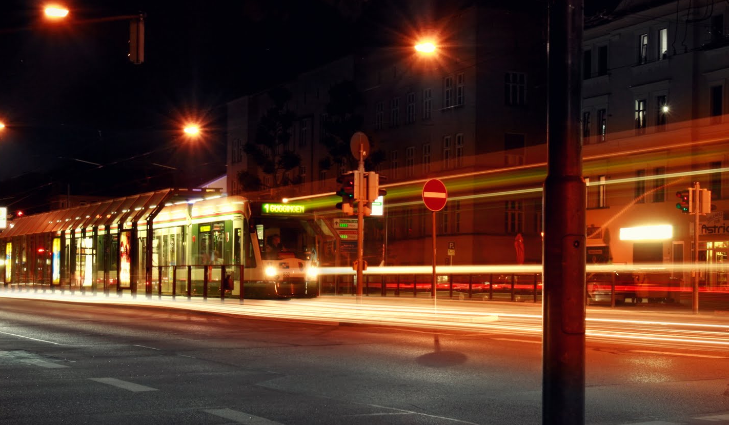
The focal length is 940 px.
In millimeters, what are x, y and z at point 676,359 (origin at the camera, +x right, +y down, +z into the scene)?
(4609, 2163, 13932)

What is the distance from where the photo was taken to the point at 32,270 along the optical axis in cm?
4552

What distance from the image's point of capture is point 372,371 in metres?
11.9

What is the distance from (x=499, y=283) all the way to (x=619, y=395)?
27181 millimetres

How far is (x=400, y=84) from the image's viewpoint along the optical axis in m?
63.7

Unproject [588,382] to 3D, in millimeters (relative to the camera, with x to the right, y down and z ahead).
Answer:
(2596, 1975, 10946)

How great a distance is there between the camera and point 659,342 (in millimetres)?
16906

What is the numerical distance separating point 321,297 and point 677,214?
22015mm

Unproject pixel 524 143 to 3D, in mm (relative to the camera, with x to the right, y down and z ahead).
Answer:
(9887, -4284, 58507)

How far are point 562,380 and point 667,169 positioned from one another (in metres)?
43.5

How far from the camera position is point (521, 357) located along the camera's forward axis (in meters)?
13.9

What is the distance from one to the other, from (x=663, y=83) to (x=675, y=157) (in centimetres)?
361

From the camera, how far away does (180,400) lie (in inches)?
366

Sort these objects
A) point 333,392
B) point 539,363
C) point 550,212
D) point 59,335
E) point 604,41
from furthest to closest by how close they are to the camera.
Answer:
point 604,41 → point 59,335 → point 539,363 → point 333,392 → point 550,212

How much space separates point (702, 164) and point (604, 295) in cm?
1417

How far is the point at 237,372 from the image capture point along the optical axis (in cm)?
1166

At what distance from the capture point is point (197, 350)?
14592 mm

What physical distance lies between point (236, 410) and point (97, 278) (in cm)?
2990

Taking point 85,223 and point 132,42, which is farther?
point 85,223

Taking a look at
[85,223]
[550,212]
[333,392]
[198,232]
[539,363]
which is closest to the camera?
[550,212]

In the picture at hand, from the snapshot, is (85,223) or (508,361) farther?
(85,223)

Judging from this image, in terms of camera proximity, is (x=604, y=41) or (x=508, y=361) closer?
(x=508, y=361)

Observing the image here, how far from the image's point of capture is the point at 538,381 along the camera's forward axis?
11.2 metres
